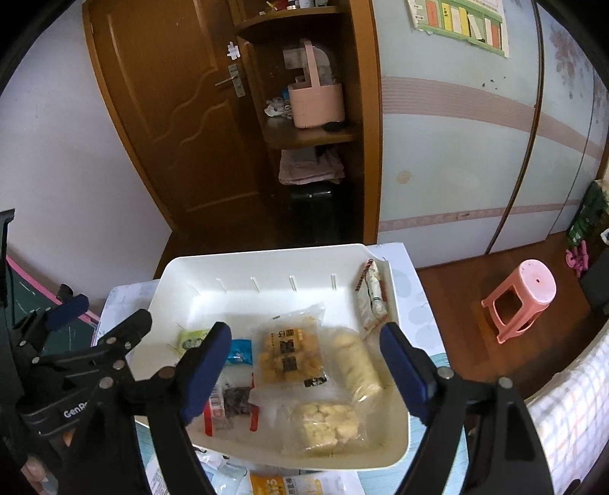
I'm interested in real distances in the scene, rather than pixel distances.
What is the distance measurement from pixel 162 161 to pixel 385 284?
1.464m

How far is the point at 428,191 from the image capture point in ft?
2.431

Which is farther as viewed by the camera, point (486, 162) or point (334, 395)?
point (486, 162)

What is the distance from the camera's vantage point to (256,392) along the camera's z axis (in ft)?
0.760

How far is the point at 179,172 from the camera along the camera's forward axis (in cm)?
121.9

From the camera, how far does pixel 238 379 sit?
0.876 ft

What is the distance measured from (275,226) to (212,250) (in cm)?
44.1

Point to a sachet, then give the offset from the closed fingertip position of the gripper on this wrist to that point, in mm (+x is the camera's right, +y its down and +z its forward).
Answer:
(371,297), offset (77, 5, 133)

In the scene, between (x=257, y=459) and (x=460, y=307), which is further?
(x=460, y=307)

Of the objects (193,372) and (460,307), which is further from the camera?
(460,307)

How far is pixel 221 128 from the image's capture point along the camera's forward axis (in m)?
1.054

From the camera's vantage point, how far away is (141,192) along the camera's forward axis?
118.6 centimetres

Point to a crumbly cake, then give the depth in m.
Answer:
(327, 423), 0.196 m

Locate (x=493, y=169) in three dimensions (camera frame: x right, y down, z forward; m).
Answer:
(0.751, -0.370, 0.646)

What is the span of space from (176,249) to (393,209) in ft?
4.681

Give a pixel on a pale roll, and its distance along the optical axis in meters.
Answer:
(356, 361), 0.220 meters

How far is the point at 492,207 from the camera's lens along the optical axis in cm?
79.8

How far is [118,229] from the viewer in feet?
3.193

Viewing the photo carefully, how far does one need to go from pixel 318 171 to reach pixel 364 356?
0.859 meters

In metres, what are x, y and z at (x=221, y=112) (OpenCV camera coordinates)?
(-0.443, -0.787, 0.987)

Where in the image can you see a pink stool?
(522,300)
